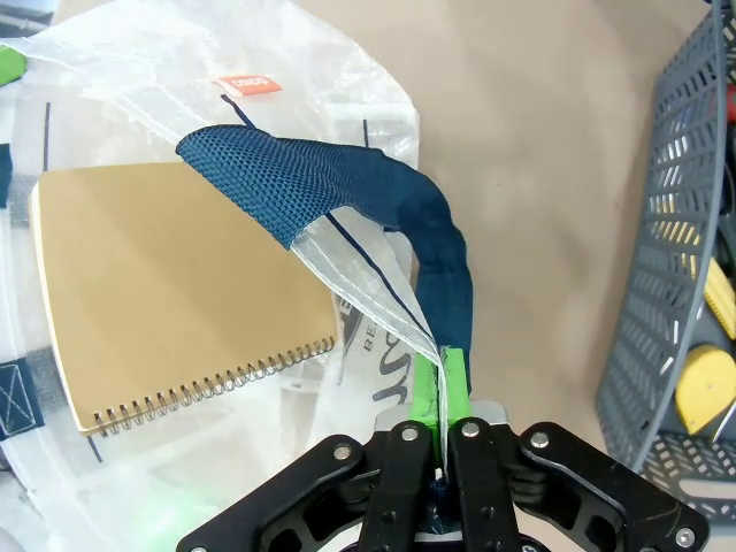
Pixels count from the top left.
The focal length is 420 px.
Input: The point at (652, 419) is how far from the camera, in inches?
Output: 5.3
Input: What is the true 3D distance from the point at (568, 131) to the point at (664, 304), in inches?
Output: 4.4
Input: How much distance separates the camera from the point at (568, 131), in inches?
Output: 8.1
Input: Camera distance of the point at (242, 527), in inches?
Output: 3.0
Input: Quick one: the point at (478, 73) or the point at (664, 304), which is farther out from the camera?
Output: point at (478, 73)
Input: which is deeper the point at (660, 353) or the point at (550, 153)
Output: point at (550, 153)
